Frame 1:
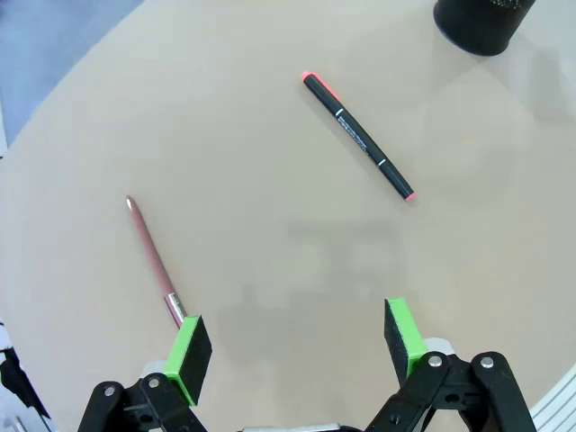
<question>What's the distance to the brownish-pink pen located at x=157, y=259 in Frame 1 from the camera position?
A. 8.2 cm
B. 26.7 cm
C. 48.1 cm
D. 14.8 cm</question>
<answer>B.</answer>
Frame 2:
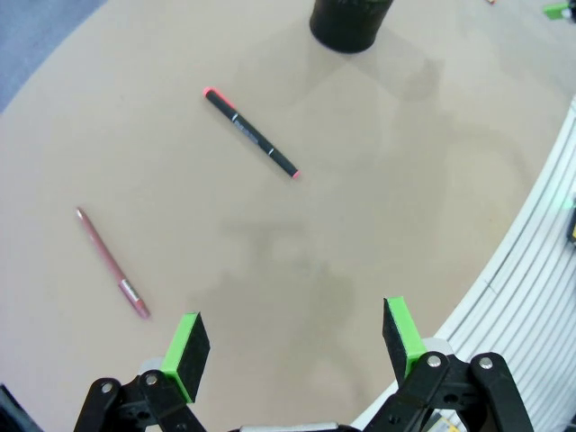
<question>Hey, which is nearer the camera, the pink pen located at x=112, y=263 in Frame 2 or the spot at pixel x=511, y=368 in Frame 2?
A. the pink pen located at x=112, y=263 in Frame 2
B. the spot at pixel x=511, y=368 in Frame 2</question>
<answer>A.</answer>
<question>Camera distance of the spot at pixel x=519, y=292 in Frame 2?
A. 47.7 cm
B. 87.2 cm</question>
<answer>A.</answer>
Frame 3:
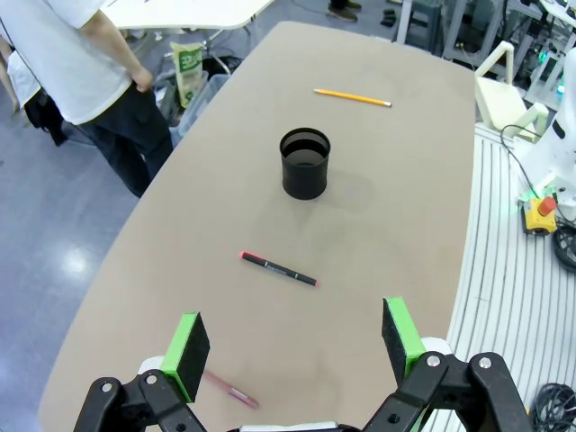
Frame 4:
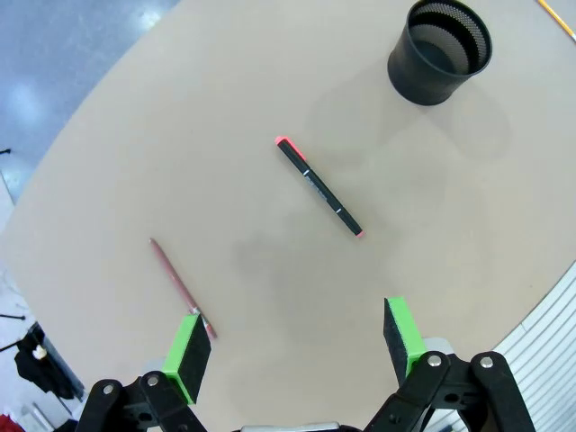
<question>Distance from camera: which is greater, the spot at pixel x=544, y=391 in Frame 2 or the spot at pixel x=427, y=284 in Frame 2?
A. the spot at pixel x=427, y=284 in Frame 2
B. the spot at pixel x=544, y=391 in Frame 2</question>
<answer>B.</answer>
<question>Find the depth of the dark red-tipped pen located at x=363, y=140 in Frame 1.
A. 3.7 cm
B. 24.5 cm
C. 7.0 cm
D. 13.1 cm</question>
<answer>B.</answer>
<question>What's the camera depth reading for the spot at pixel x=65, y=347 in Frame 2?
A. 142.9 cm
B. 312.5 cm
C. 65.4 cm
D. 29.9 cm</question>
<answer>D.</answer>
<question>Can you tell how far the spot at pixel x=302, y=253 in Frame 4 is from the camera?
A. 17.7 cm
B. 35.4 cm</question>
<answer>B.</answer>
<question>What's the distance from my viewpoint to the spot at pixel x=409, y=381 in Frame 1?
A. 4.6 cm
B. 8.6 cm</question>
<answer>B.</answer>
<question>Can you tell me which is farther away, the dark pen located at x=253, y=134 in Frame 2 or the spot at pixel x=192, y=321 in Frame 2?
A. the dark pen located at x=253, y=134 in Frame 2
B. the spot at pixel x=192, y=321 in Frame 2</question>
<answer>A.</answer>
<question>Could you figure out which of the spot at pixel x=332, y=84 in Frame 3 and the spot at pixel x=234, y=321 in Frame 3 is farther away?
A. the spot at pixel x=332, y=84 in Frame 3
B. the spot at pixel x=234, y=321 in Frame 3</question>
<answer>A.</answer>
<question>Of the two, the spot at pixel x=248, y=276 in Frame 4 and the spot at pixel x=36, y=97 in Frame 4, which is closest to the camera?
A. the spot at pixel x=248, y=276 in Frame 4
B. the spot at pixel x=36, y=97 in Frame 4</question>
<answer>A.</answer>
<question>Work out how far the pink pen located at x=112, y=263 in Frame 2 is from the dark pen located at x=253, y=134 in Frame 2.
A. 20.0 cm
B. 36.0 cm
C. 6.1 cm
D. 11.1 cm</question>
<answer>A.</answer>
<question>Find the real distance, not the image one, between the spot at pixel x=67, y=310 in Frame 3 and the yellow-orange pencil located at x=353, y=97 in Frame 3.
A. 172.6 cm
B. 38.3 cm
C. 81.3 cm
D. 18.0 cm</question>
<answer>A.</answer>
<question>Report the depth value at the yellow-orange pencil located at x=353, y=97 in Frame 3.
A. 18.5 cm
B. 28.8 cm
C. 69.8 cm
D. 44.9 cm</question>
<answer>C.</answer>
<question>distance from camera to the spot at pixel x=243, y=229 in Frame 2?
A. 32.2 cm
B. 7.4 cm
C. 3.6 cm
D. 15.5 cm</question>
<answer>A.</answer>
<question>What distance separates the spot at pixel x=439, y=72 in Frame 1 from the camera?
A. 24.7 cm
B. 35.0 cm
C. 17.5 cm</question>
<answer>A.</answer>
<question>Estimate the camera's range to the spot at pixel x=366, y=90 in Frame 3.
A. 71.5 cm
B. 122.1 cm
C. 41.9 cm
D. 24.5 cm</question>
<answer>A.</answer>
